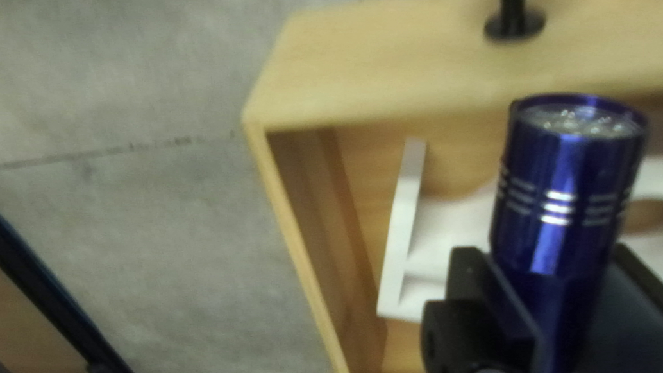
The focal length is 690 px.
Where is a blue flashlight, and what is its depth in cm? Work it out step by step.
Pixel: (575, 147)
Edge pixels: (490, 235), (610, 257)
Size in the image = sqrt((610 - 490)^2 + (257 - 235)^2) = 122 px
True size ≈ 2.4 cm
Depth = focal length * true size / size in the image = 690 * 2.4 / 122 = 13.6 cm
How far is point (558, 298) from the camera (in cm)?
14.2
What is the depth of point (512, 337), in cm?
12.5
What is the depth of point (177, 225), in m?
0.496
